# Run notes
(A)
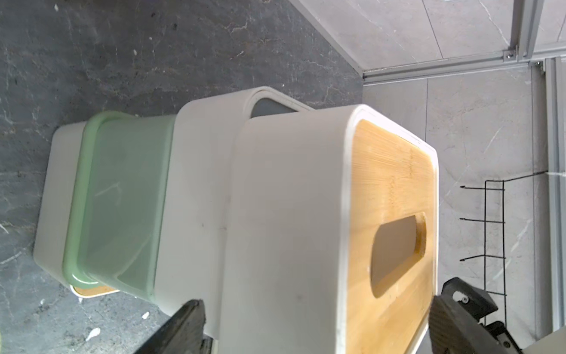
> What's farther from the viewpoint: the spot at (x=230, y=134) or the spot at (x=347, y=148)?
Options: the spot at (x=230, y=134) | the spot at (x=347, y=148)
the spot at (x=230, y=134)
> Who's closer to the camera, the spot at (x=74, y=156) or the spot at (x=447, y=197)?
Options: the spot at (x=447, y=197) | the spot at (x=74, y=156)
the spot at (x=74, y=156)
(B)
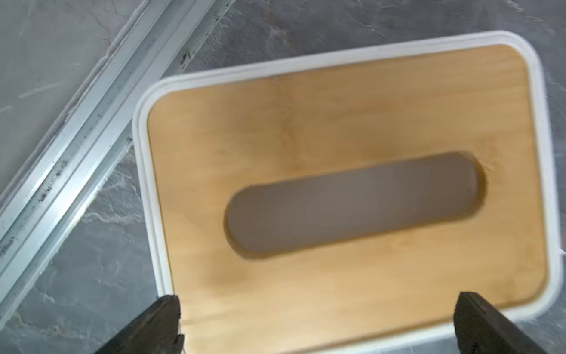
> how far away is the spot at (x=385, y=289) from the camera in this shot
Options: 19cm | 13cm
13cm
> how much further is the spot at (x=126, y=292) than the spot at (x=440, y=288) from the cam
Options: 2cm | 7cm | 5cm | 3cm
7cm
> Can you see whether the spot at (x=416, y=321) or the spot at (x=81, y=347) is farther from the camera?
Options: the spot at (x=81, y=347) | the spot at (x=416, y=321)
the spot at (x=81, y=347)
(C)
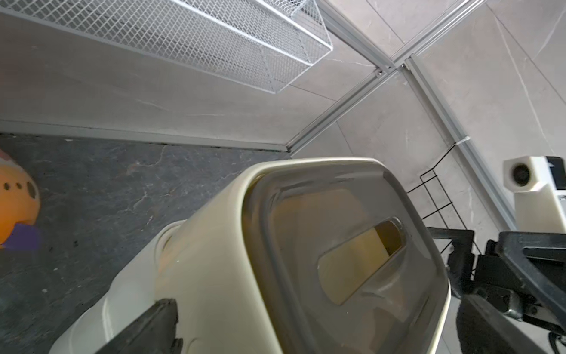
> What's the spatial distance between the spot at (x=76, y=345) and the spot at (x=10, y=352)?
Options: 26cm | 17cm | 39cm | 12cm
26cm
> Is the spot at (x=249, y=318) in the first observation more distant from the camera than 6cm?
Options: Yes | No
Yes
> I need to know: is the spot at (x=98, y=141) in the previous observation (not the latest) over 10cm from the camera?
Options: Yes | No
Yes
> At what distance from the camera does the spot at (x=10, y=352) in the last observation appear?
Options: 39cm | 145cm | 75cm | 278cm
39cm
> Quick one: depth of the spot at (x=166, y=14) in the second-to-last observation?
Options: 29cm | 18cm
18cm
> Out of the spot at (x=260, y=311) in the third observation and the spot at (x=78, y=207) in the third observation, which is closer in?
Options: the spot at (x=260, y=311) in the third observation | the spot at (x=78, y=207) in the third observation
the spot at (x=260, y=311) in the third observation
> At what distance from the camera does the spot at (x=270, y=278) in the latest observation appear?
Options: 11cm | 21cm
11cm
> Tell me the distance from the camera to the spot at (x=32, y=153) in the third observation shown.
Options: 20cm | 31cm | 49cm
49cm
